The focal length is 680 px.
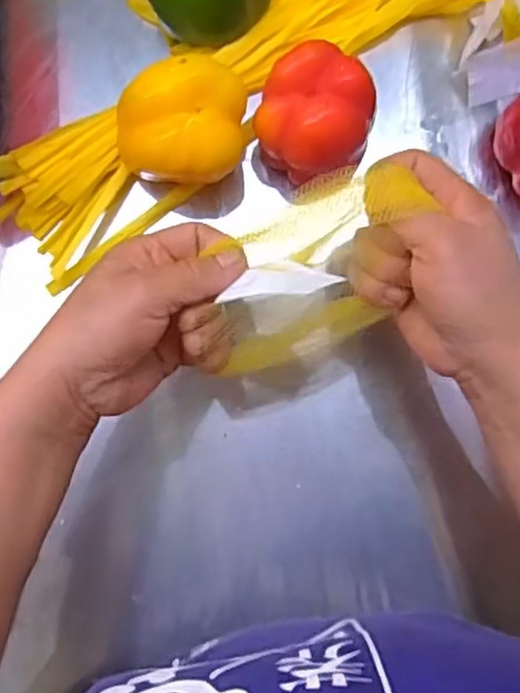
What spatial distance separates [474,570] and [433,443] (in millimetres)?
105

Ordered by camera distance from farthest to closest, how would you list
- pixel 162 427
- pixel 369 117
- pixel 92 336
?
pixel 162 427 > pixel 369 117 > pixel 92 336

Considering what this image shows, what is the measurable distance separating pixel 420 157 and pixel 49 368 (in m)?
0.224

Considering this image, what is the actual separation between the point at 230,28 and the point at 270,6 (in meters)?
0.044

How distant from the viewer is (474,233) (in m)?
0.334

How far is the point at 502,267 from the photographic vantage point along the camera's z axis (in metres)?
0.337

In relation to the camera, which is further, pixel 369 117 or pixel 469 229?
pixel 369 117

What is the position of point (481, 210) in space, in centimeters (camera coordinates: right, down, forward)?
(11.2, -7.1, 35.1)

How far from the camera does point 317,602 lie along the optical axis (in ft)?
1.716

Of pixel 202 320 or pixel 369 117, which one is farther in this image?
pixel 369 117

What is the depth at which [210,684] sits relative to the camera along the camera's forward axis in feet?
0.878

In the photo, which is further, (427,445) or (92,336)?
(427,445)

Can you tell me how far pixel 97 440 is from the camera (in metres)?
0.583

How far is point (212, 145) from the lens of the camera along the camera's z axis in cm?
40.6

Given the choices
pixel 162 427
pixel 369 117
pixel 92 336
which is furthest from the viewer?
pixel 162 427

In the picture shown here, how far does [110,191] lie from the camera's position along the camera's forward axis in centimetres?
47.4

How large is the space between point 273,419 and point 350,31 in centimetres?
28.1

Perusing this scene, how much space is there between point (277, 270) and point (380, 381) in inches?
11.00

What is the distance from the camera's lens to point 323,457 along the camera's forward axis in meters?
0.482

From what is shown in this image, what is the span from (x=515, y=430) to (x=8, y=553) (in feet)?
0.841

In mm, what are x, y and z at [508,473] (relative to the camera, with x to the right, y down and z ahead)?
(125, 62, 367)

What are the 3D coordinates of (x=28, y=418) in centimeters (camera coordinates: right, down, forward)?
(-11.4, 3.4, 33.1)

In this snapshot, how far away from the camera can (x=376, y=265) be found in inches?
14.81
